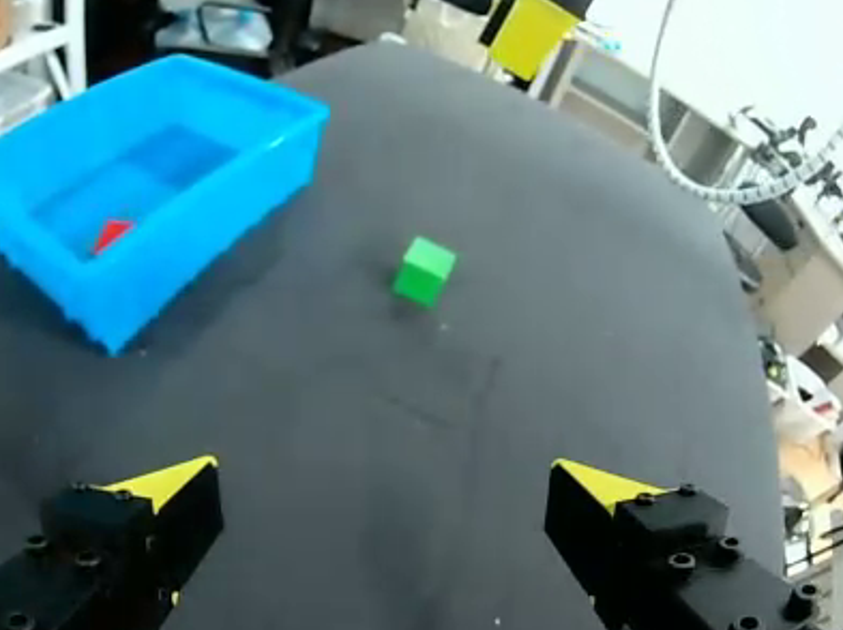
Work out how far the blue plastic box at pixel x=204, y=249 is from the green cube at pixel x=423, y=268.
Options: 1.9 cm | 13.9 cm | 7.2 cm | 3.7 cm
13.9 cm

With the gripper opened to 8 cm, will the green cube fit between the fingers?
Options: Yes | No
Yes

From this vantage point, how far off is the blue plastic box?
Options: 13.3 cm | 6.6 cm | 26.5 cm
26.5 cm

Checking: how far is the green cube from my camera right now?
Options: 42.2 cm | 20.0 cm | 29.0 cm | 61.3 cm
29.0 cm

